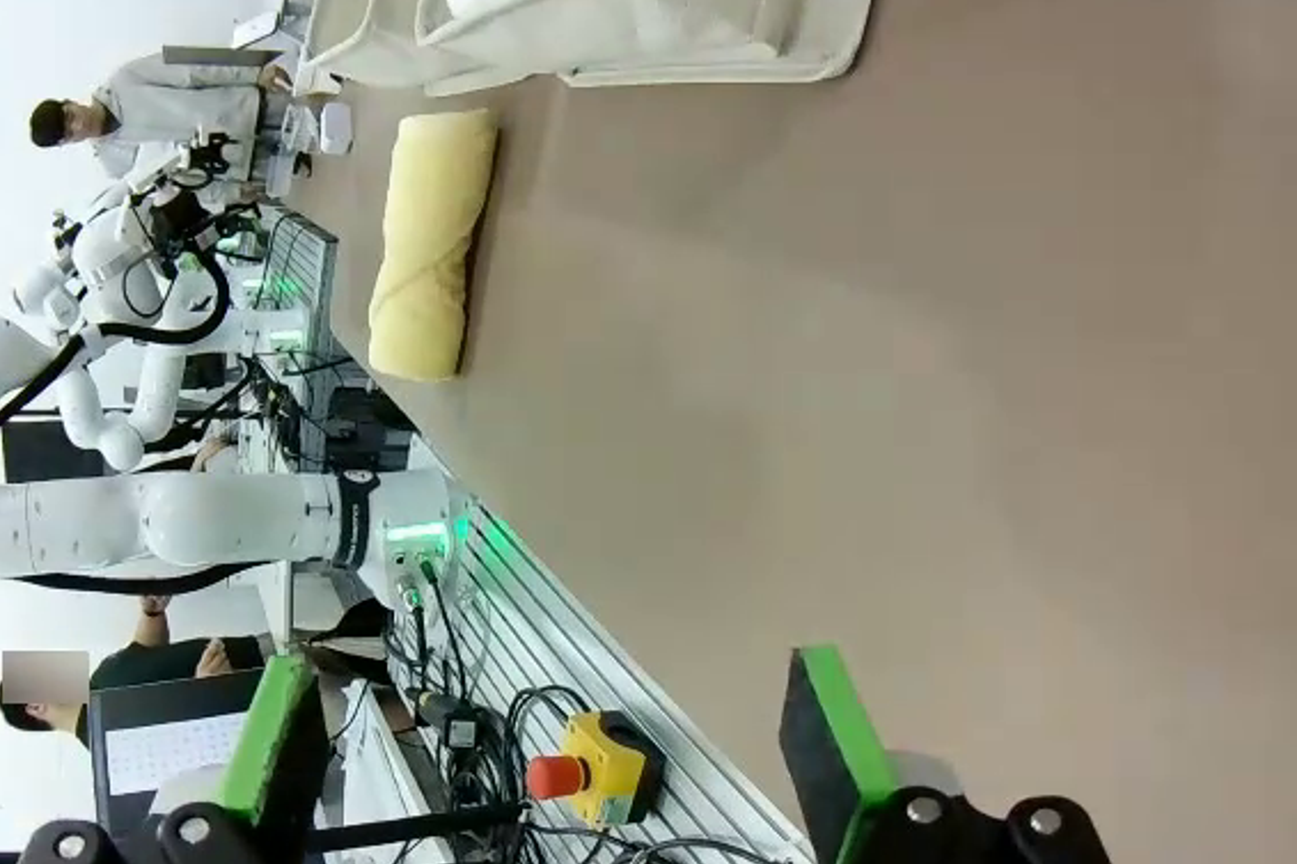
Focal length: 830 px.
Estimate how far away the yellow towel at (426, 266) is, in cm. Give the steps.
Real size ≈ 21.1 cm
Edge pixels: (410, 376), (449, 113)
Size in the image = √((449 − 410)² + (376 − 113)²) = 266 px
Depth = focal length × real size / size in the image = 830 × 21.1 / 266 = 65.8 cm
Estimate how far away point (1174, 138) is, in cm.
19.8
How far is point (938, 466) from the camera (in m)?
0.288
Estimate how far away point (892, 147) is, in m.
0.304
